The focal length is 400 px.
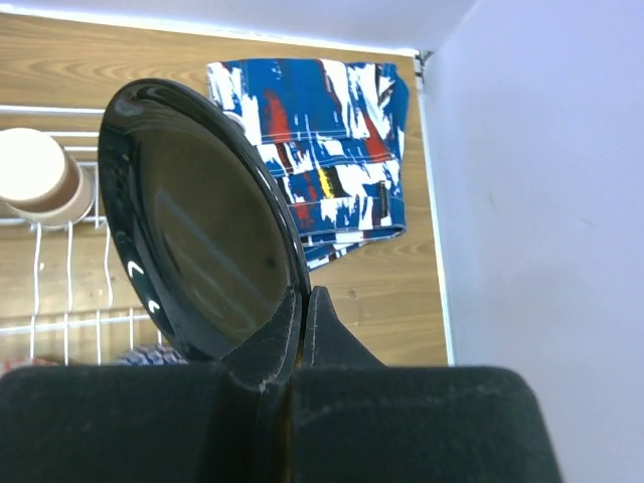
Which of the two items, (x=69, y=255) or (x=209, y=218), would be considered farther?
(x=69, y=255)

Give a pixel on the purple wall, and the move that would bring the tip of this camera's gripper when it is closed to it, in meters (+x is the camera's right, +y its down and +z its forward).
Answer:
(543,201), offset (0.243, -0.065, 0.276)

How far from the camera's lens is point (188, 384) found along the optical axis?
0.109 ft

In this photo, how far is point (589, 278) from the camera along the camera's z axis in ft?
1.242

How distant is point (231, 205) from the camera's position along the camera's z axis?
6.69 inches

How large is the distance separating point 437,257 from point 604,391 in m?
0.246

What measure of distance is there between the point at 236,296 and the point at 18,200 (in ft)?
0.870

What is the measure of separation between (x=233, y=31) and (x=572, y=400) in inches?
23.69

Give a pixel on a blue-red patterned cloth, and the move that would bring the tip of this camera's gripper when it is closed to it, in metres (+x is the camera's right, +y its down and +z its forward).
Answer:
(322,152), offset (0.003, -0.133, 0.341)

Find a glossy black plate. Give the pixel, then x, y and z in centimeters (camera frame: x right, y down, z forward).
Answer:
(201,221), at (-5.8, -1.0, 18.7)

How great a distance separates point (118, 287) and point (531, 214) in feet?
1.550

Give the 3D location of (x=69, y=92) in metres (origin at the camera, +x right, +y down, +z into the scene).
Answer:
(-0.302, -0.179, 0.462)

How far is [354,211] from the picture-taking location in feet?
1.580

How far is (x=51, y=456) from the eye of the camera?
3.0 cm

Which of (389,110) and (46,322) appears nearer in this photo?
(46,322)

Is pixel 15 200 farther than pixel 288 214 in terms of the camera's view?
Yes

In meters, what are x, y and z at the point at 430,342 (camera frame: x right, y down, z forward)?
(0.141, 0.133, 0.529)

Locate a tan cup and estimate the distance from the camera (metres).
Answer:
(35, 172), 0.337 metres

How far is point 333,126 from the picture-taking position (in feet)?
1.640

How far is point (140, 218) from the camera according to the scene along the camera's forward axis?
8.10 inches

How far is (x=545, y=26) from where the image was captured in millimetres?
412

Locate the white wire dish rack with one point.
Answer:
(59, 263)
